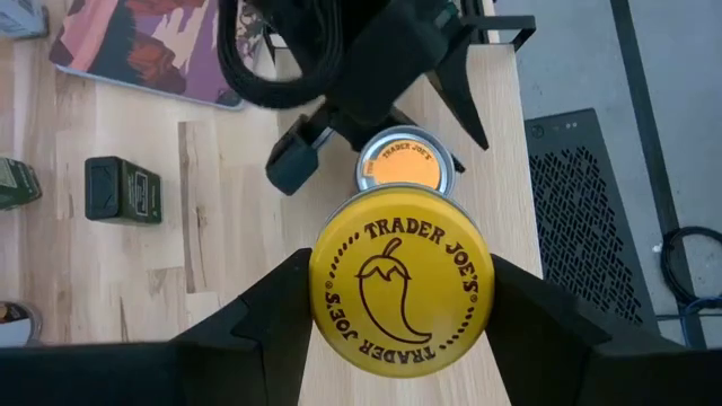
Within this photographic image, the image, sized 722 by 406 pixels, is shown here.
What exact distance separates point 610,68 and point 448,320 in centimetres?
158.5

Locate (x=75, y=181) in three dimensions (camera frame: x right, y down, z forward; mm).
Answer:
(-326, -28, 407)

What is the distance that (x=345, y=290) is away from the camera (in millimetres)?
90

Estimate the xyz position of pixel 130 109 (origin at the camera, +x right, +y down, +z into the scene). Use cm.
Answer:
(-27.2, -11.2, 42.2)

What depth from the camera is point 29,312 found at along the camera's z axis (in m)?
0.376

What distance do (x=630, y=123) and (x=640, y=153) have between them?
0.114 m

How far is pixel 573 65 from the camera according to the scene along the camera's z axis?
129.4 centimetres

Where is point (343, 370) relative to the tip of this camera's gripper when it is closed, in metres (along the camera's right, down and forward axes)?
(-0.025, 0.100, 0.151)

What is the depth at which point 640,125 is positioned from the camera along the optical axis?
4.211ft

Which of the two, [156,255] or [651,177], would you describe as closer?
[156,255]

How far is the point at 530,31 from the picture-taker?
0.881 feet

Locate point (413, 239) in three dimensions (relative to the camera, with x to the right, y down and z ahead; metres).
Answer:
(0.012, 0.008, 0.086)

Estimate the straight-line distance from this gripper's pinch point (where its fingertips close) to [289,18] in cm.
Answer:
11.8

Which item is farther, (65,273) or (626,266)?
(626,266)

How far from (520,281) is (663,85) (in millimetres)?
1681

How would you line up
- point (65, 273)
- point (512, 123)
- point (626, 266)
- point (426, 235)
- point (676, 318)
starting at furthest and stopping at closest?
point (676, 318) > point (626, 266) > point (65, 273) > point (512, 123) > point (426, 235)

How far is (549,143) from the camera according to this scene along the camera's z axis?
2.117 feet

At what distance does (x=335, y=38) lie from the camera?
13.1 centimetres

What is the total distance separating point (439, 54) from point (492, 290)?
0.093m

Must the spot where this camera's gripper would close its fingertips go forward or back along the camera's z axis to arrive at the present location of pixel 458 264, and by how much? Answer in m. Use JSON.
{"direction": "back", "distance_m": 0.022}

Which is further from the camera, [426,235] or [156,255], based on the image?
[156,255]

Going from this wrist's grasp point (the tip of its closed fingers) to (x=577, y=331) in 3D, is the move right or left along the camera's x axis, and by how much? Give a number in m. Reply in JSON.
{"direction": "right", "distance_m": 0.027}

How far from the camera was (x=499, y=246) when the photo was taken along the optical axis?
28.0 centimetres

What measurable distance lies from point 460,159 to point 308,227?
19.9 centimetres

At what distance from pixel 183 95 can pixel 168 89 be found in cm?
1.8

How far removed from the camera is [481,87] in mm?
295

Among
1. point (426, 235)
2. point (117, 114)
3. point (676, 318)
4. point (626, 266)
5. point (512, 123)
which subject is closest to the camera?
point (426, 235)
